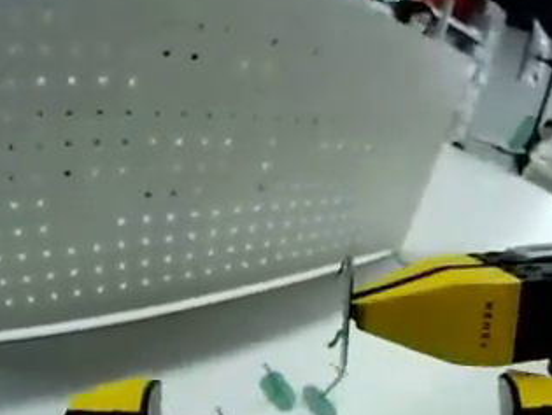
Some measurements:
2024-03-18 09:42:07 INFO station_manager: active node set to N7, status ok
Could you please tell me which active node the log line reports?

The log line reports the active node as N7.

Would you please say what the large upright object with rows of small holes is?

It is a perforated panel, similar to a pegboard.

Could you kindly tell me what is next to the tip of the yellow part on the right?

A thin, upright metal-looking piece is next to the tip of the yellow part.

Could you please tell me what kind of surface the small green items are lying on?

A smooth white surface.

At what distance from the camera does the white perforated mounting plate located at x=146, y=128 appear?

30.6 cm

